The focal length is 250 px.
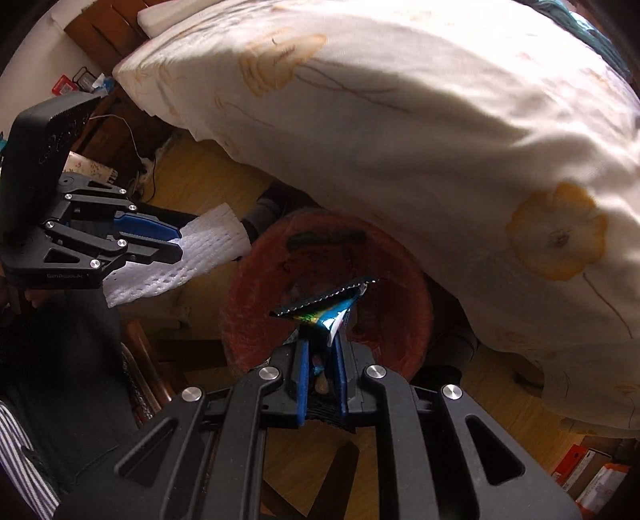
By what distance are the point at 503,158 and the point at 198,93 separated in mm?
387

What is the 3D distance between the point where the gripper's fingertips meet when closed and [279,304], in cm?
33.6

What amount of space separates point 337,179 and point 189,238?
0.496 ft

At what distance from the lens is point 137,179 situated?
0.96m

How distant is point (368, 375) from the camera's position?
0.07 m

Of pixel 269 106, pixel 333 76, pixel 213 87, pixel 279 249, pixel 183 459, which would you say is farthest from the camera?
pixel 279 249

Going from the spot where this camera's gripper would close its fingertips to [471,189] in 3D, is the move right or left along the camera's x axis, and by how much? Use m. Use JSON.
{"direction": "right", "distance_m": 0.089}

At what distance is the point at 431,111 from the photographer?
0.340 ft

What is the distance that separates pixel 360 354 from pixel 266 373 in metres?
0.04

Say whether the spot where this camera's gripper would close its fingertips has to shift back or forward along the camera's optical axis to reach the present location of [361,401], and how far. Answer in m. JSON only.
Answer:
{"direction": "back", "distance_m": 0.063}

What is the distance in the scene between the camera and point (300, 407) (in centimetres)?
6.5

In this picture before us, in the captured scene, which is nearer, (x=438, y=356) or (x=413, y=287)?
(x=413, y=287)

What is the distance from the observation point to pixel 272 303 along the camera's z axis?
445 mm

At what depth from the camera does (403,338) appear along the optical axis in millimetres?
330

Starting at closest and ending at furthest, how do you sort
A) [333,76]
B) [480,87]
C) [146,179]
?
[480,87], [333,76], [146,179]

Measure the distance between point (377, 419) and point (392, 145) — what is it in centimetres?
14.8

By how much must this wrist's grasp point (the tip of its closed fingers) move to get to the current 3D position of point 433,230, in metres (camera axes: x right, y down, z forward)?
(0.094, -0.066, 0.054)

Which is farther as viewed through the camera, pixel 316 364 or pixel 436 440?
pixel 316 364

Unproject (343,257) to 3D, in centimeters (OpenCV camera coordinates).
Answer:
(4.8, -1.6, 42.8)

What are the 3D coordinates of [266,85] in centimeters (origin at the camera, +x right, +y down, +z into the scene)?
(-4.3, -15.8, 16.9)

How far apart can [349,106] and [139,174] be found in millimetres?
1322

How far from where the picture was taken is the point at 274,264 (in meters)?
0.41

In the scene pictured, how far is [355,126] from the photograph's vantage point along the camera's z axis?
0.15m

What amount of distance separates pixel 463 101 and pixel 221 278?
0.75 metres

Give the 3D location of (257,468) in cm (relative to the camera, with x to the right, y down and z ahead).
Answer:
(-1.4, 4.7, 4.2)

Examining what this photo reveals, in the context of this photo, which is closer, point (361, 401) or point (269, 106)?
point (361, 401)

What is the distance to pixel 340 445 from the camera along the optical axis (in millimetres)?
524
